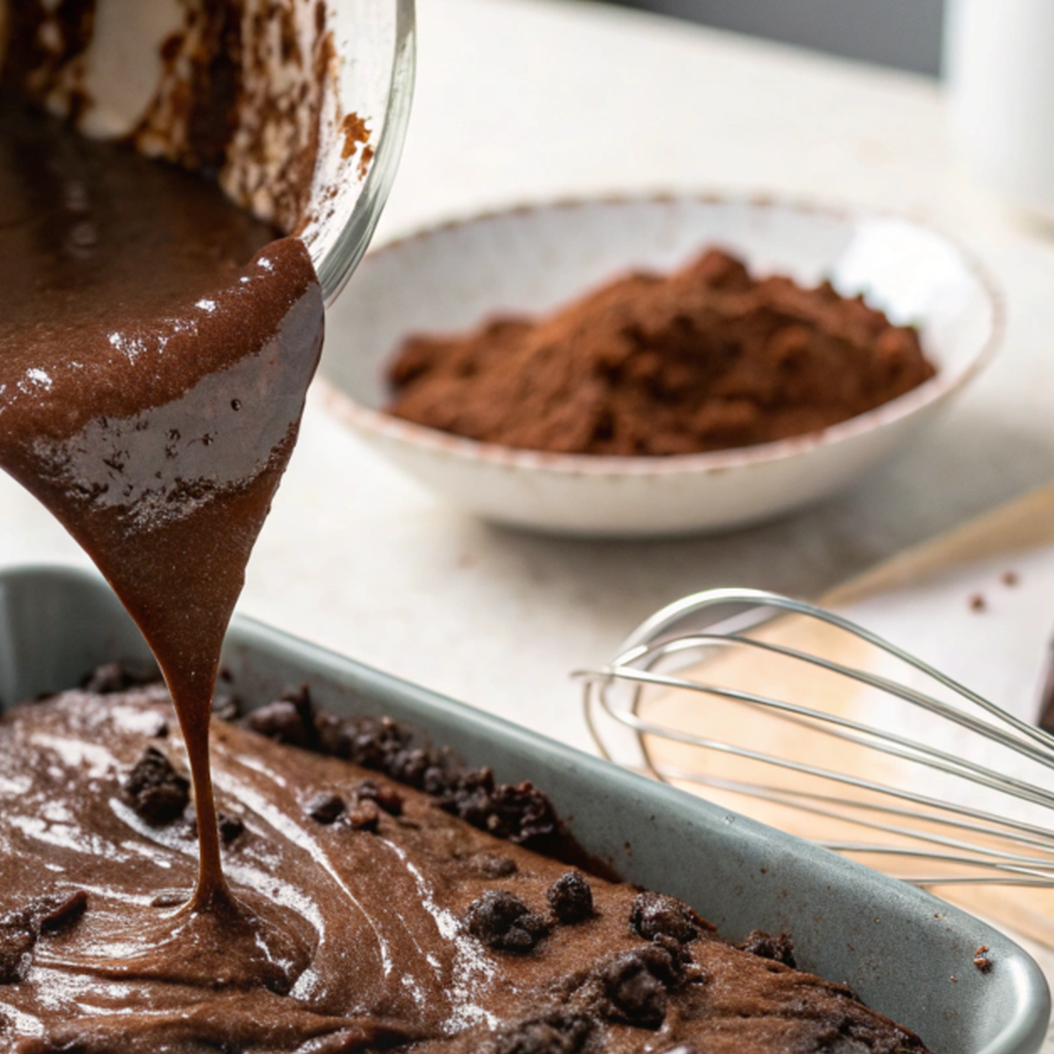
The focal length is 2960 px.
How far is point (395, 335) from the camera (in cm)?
73.4
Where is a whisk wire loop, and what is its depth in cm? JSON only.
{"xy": [896, 758], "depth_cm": 58.4}
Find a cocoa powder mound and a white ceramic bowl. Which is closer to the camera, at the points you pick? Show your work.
Cocoa powder mound: pixel (661, 367), depth ≈ 67.4 cm
White ceramic bowl: pixel (599, 256), depth ≈ 75.9 cm
Depths: 67.4 < 75.9
Closer: cocoa powder mound
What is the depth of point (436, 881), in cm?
51.5
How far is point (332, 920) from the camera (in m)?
0.51
